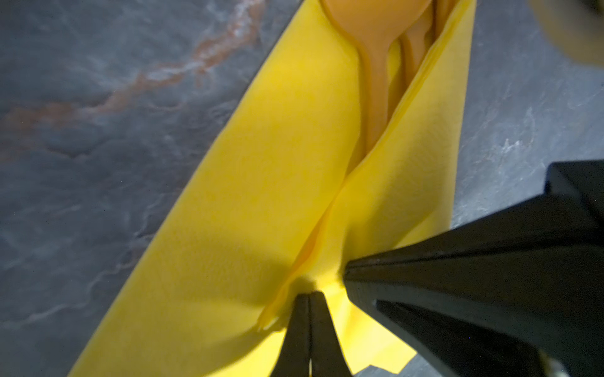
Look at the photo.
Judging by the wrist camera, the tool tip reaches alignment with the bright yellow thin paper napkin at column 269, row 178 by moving up.
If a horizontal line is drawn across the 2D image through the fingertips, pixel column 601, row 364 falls below it.
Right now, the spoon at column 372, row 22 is 10.6 cm from the gripper tips.
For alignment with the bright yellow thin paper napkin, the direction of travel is left.
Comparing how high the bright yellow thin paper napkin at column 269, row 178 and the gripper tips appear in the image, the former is higher.
